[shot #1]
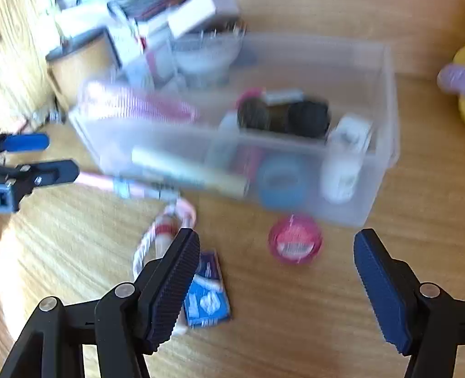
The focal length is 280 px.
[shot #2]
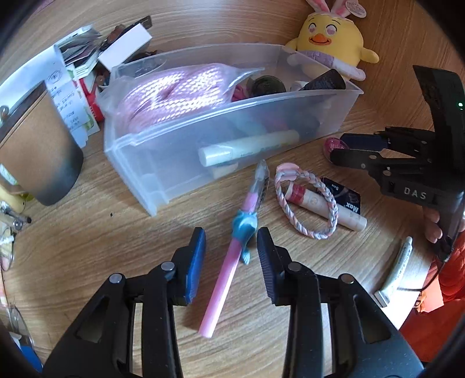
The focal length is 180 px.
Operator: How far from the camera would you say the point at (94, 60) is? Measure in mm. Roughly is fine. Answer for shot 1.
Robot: 291 mm
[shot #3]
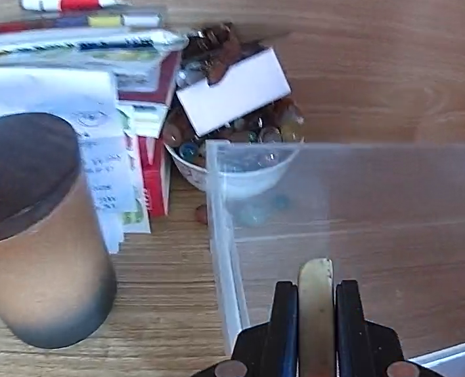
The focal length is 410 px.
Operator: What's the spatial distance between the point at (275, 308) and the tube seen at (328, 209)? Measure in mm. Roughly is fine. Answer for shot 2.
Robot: 87 mm
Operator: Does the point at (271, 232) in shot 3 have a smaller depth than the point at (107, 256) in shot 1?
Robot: Nope
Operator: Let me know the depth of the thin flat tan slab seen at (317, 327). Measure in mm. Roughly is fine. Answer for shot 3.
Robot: 98 mm
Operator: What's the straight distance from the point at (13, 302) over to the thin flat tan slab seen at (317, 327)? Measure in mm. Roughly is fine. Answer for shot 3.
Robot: 163 mm
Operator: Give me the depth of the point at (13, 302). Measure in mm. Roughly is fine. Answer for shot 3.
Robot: 183 mm
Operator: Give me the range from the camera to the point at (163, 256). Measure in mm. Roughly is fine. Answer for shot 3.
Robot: 282 mm
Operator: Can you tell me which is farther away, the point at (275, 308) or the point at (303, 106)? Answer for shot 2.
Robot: The point at (303, 106)
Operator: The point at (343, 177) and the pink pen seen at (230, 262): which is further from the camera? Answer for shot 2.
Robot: The point at (343, 177)
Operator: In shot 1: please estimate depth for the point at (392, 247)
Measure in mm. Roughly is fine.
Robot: 168 mm
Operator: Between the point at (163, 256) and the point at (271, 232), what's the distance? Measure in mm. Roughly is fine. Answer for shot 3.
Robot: 81 mm
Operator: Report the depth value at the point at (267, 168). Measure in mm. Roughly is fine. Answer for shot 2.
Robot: 159 mm
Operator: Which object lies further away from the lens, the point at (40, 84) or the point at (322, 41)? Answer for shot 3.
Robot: The point at (322, 41)
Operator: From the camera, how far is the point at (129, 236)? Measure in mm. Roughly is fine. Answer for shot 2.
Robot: 122 mm
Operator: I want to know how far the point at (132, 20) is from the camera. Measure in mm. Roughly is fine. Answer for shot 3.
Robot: 250 mm
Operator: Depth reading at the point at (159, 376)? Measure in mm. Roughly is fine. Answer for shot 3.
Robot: 214 mm
